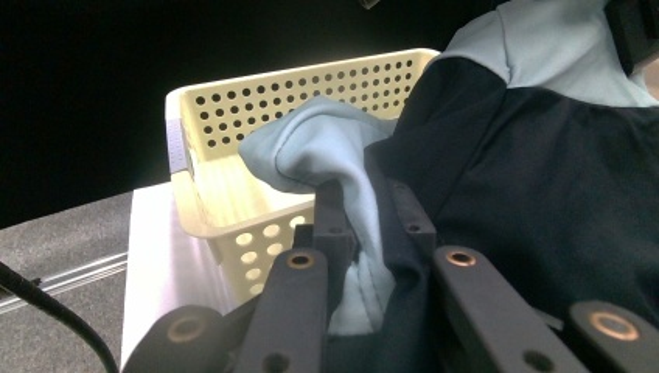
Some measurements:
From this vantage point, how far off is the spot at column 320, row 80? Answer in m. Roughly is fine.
roughly 0.36 m

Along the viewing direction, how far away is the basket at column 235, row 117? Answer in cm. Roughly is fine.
roughly 35 cm

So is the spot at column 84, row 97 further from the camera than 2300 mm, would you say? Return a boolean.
false

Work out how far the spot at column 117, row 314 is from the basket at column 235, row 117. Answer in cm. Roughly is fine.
roughly 93 cm

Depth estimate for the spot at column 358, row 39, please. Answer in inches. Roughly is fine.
roughly 43 in

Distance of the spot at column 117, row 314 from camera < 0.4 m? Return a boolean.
false

